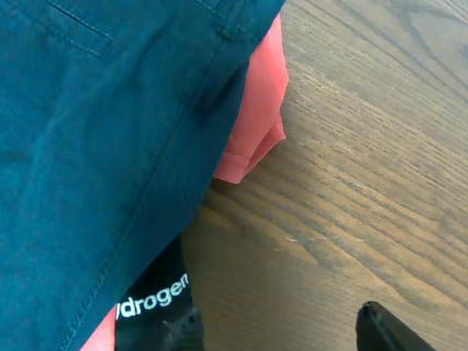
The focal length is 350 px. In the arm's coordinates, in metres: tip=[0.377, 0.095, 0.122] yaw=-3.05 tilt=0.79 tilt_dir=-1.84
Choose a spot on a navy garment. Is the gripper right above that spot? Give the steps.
Navy garment: pixel (87, 88)
Where the gripper would land: (206, 304)
Gap right in the image: about -0.075 m
Gap up in the image: about 0.106 m
Image right, in the arm's axes = (cos(yaw), sin(yaw)) = (cos(-3.05), sin(-3.05)) = (-0.996, -0.091)
Image up, in the arm's axes = (-sin(yaw), cos(yaw)) = (0.091, -0.996)
Move = gap right * image right + gap up * image up = -0.075 * (-0.996, -0.091) + 0.106 * (0.091, -0.996) = (0.084, -0.099) m
Goal = tip + move = (0.377, 0.095) + (0.084, -0.099) = (0.461, -0.004) m
Distance to move = sqrt(0.084^2 + (-0.099)^2) = 0.130 m
Lined up (within 0.02 m)? 0.130 >= 0.02, so no
